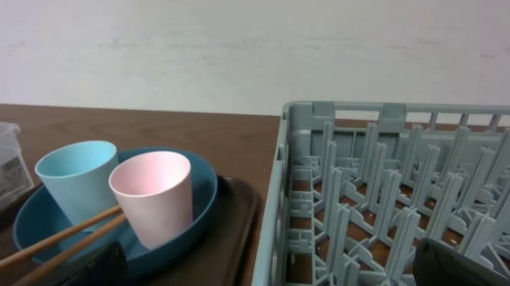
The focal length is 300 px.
**Question:** If you stood facing the lens, would the light blue cup @ (63, 164) be on your right compared to the pinkish-white cup @ (151, 177)?
**Answer:** yes

**Question:** To stack the pinkish-white cup @ (151, 177) on top of the light blue cup @ (63, 164), which way across the picture must the pinkish-white cup @ (151, 177) be moved, left or right?
**Answer:** left

**Question:** Which half of the picture would contain the part of the plate @ (41, 218), left or right, after a flip that keeps the left and right edges where they are?
**Answer:** left

**Question:** If the robot shifts sideways to the camera's right, does it go toward or away from the plate @ (41, 218)?
**Answer:** away from

